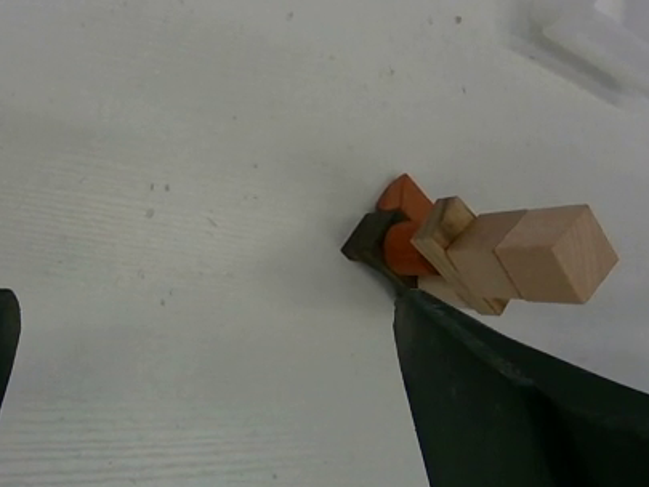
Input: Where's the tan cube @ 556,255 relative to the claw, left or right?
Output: right
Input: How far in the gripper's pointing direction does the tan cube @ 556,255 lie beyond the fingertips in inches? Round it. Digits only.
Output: 3
